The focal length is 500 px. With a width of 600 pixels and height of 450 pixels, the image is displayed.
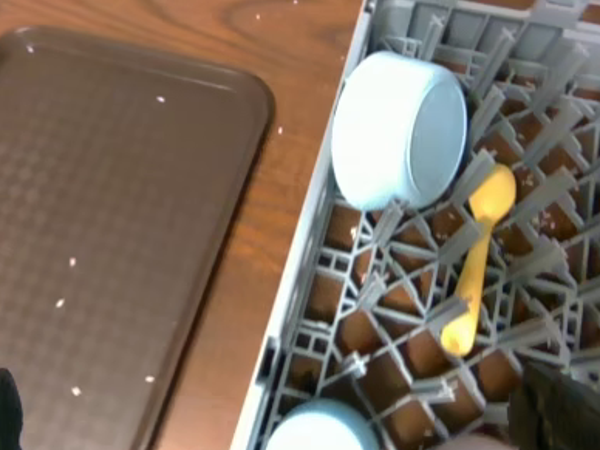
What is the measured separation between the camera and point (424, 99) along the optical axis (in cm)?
33.3

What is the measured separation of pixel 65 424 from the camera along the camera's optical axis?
1.218 ft

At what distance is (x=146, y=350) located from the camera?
39.2cm

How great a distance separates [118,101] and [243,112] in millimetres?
123

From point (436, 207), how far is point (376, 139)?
120 mm

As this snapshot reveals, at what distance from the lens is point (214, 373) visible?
389 mm

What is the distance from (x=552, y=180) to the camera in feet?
1.20

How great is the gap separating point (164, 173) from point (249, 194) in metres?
0.08

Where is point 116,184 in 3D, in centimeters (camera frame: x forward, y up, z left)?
(44.1, 3.6, 16.6)

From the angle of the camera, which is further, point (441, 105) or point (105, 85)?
point (105, 85)

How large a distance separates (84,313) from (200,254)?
4.22 inches

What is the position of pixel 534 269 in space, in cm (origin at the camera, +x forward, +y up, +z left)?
(37.2, -3.2, -16.6)

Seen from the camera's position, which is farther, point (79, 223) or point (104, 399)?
point (79, 223)

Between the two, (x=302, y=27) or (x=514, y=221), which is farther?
(x=302, y=27)

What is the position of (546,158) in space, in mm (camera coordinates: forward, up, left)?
(451, 57, -211)

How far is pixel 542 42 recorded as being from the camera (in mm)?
449

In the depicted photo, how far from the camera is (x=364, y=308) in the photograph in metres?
0.39

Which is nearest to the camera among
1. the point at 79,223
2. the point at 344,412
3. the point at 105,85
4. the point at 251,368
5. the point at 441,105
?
the point at 344,412

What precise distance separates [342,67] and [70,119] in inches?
10.49

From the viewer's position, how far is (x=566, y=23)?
0.43 metres

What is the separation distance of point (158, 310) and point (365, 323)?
167 millimetres

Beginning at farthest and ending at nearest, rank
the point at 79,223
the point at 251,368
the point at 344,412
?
1. the point at 79,223
2. the point at 251,368
3. the point at 344,412

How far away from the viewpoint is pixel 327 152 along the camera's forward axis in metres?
0.35
